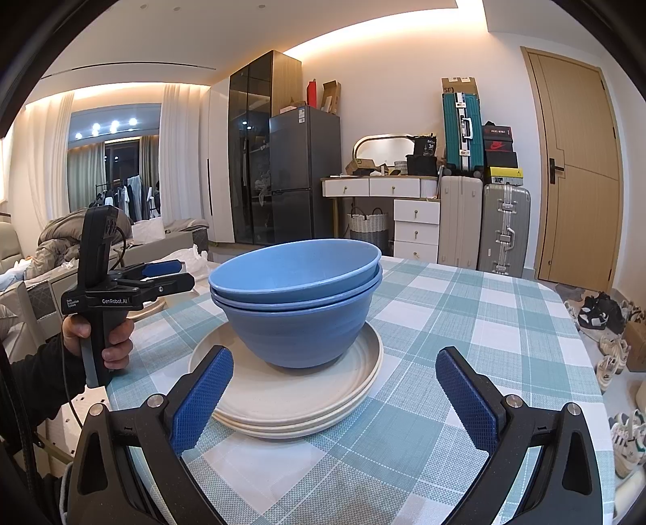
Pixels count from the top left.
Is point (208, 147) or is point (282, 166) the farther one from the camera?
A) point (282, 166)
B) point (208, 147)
B
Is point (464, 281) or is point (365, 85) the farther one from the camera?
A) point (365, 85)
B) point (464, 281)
A
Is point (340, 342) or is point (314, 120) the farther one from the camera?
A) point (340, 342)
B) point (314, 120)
B
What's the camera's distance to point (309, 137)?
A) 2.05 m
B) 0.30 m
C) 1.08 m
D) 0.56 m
A
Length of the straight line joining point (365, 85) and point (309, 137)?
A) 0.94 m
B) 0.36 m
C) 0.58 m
A
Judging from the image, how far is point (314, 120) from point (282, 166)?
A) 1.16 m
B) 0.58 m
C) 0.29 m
B
